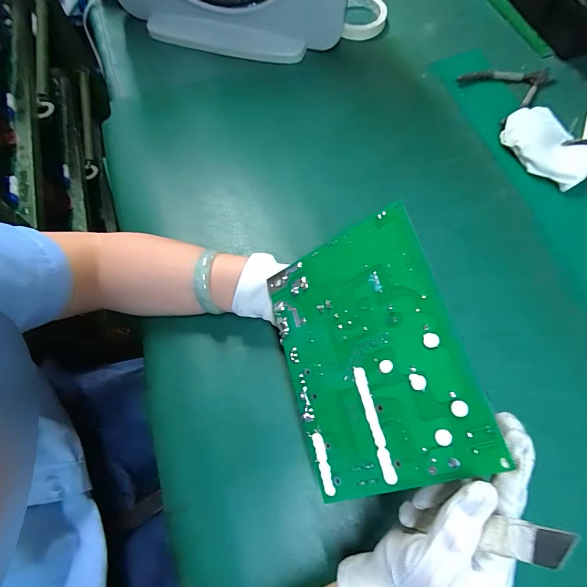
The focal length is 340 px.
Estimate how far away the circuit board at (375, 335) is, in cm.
26.6
